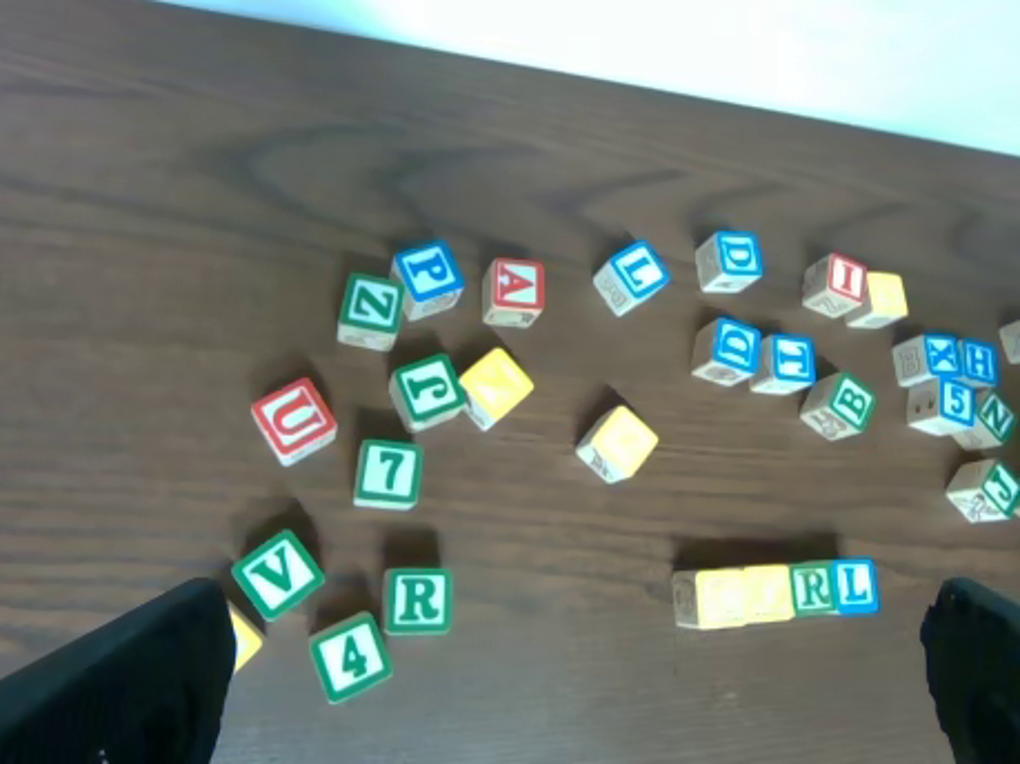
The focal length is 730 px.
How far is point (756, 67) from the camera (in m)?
0.506
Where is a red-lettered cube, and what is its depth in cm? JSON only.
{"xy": [292, 416], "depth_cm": 34.9}
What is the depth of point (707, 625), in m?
0.389
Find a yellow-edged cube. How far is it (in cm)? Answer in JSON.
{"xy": [881, 312], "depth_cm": 49.3}
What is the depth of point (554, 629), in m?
0.391
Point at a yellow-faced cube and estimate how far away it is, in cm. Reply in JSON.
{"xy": [494, 383], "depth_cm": 38.7}
